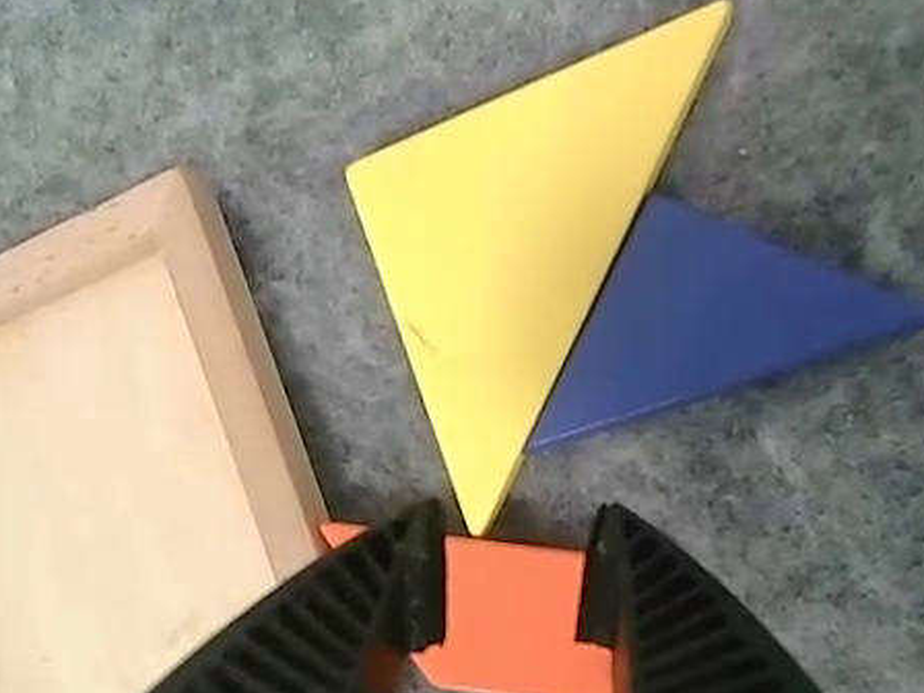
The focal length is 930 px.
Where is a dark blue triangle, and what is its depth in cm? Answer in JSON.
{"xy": [718, 312], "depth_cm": 14.7}
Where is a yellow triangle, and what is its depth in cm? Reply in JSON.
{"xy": [522, 262], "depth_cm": 15.6}
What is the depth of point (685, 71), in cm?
14.8
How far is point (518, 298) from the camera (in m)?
0.157
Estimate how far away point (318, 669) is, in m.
0.096
